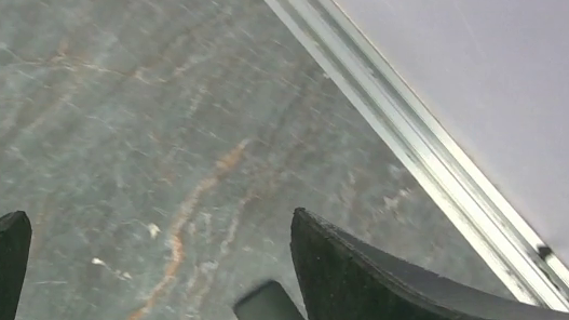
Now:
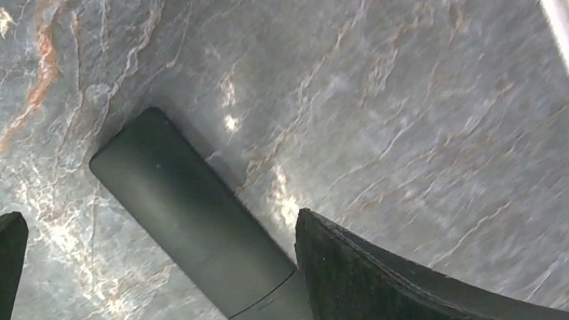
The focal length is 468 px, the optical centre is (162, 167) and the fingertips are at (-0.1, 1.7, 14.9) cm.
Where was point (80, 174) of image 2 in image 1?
[197, 318]
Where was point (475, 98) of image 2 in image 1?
[421, 257]
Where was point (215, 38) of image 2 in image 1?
[270, 233]
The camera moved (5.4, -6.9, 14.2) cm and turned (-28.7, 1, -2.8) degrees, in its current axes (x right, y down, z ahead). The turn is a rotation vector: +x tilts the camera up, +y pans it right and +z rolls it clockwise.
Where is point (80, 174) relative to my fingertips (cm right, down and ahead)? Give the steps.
Match in image 1: (197, 318)
Lens distortion: small
Without the rotation = (197, 318) rotated by (28.7, -1, 2.8) degrees = (186, 79)
Parallax in x = 186 − 80 = 106 px
Pixels from centre = 186 − 162 = 24 px
Depth = (focal length × move right − pixels from centre × move ahead) ÷ parallax = (468 × 5.4 − 24 × 14.2) ÷ 106 = (2527.2 − 340.8) ÷ 106 = 2186.4 ÷ 106 = 20.6 cm
Right of the camera = (x − centre x) × depth ÷ focal length = (80 − 162) × 20.6 ÷ 468 = -3.6 cm
Down from the camera = (y − centre y) × depth ÷ focal length = (174 − 167) × 20.6 ÷ 468 = 0.3 cm
From the fingertips = (right, down, depth) − fingertips = (-3.6, 0.3, 20.6) − (-0.1, 1.7, 14.9) = (-3.5, -1.4, 5.7) cm
Is that point where the fingertips would close? no
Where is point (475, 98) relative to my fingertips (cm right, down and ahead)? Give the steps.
Match in image 1: (421, 257)
Lens distortion: small
Without the rotation = (421, 257) rotated by (28.7, -1, 2.8) degrees = (418, 30)
Parallax in y = 30 − 98 = -68 px
Pixels from centre = 30 − 167 = -137 px
Depth = (focal length × move down − pixels from centre × move ahead) ÷ parallax = (468 × (-6.9) − (-137) × 14.2) ÷ (-68) = (-3229.2 − (-1945.4)) ÷ (-68) = -1283.8 ÷ (-68) = 18.9 cm
Right of the camera = (x − centre x) × depth ÷ focal length = (475 − 162) × 18.9 ÷ 468 = 12.6 cm
Down from the camera = (y − centre y) × depth ÷ focal length = (98 − 167) × 18.9 ÷ 468 = -2.8 cm
From the fingertips = (right, down, depth) − fingertips = (12.6, -2.8, 18.9) − (-0.1, 1.7, 14.9) = (12.7, -4.5, 4.0) cm
Is that point where the fingertips would close? no
